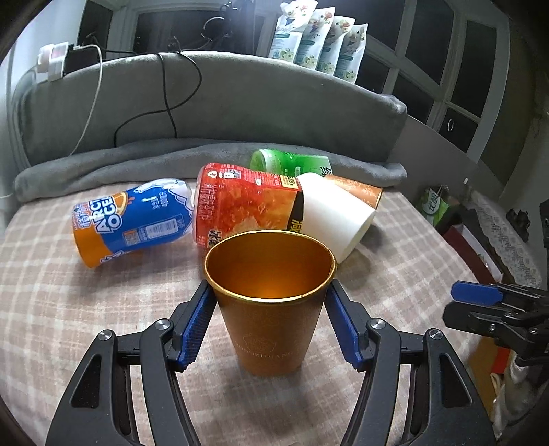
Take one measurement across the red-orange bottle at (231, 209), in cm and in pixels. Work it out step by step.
Physical span: about 8.2 cm
Edges: (194, 202), (288, 221)
Span in the image = sqrt((288 - 194)^2 + (221 - 202)^2) = 96 px
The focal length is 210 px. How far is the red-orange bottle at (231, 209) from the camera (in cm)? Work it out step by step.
Depth = focal length * physical span / span in the image = 210 * 8.2 / 96 = 17.9 cm
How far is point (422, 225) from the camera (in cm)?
35.7
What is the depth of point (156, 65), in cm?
20.5
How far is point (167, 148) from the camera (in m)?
0.29
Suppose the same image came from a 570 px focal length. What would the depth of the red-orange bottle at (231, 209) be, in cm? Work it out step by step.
Depth = focal length * physical span / span in the image = 570 * 8.2 / 96 = 48.7 cm
